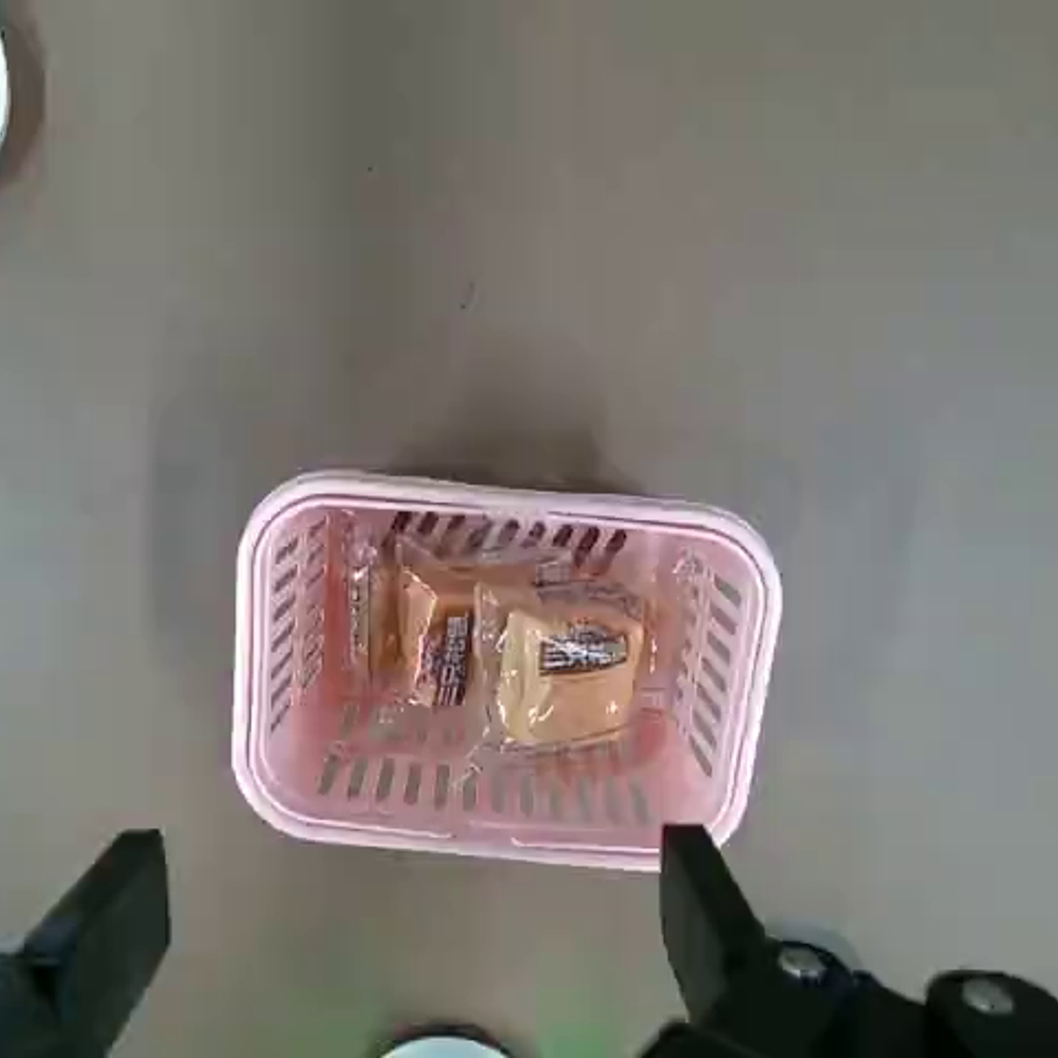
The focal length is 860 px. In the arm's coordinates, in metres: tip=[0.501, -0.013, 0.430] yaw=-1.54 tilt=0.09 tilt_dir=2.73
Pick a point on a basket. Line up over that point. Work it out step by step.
Basket: pixel (505, 660)
Where the gripper would land: (480, 491)
Offset right in the picture ≈ 0.017 m
Offset up in the picture ≈ -0.079 m
Picture right, in the arm's axes = (cos(yaw), sin(yaw)) = (cos(-1.54), sin(-1.54)) = (0.031, -1.000)
Picture up, in the arm's axes = (-sin(yaw), cos(yaw)) = (1.000, 0.031)
Move = offset right × picture right + offset up × picture up = 0.017 × (0.031, -1.000) + (-0.079) × (1.000, 0.031) = (-0.078, -0.019) m
Goal = tip + move = (0.501, -0.013) + (-0.078, -0.019) = (0.423, -0.032) m
Distance to move = √((-0.078)² + (-0.019)²) = 0.080 m
Lined up already (within 0.02 m)? 0.080 ≥ 0.02, so no
